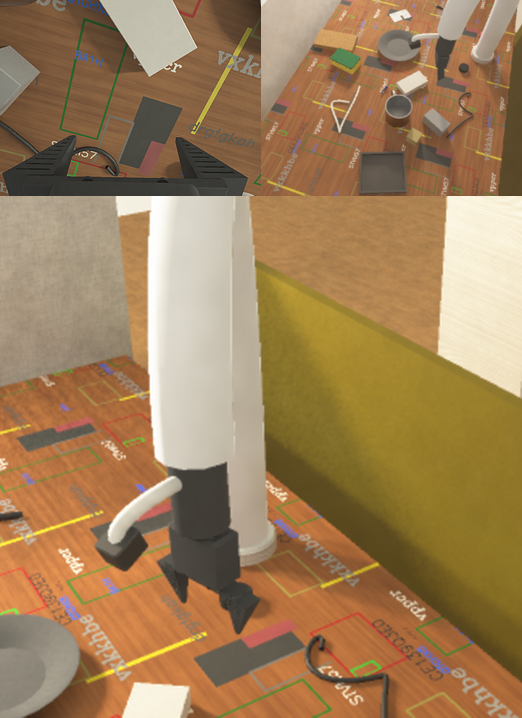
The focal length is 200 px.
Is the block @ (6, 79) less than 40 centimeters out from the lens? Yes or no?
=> Yes
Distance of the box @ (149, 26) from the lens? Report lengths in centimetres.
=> 19.8
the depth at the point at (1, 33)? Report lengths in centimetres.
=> 22.5
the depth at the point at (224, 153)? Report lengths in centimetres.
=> 28.9
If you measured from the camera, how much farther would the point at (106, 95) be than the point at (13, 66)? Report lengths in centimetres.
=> 4.5
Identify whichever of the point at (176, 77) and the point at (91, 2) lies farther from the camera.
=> point at (176, 77)
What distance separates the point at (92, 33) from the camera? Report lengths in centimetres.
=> 22.4
